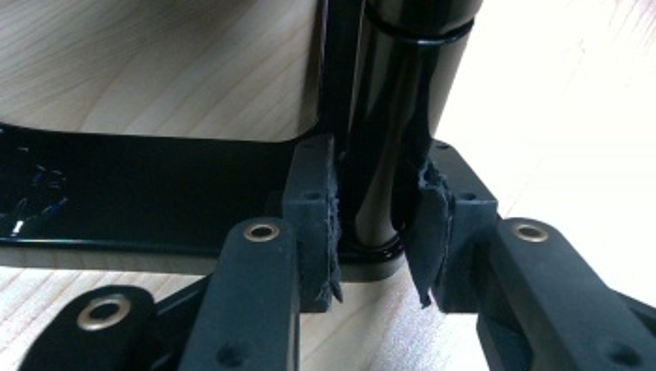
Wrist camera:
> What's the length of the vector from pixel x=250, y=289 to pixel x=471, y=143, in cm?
10.7 cm.
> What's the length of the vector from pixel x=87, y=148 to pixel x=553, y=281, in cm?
12.4 cm.
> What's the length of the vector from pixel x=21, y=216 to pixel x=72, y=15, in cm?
11.3 cm.
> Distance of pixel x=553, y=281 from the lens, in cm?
6.1 cm.
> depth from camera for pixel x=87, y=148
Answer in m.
0.122 m.
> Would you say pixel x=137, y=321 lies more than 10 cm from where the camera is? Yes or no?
No.
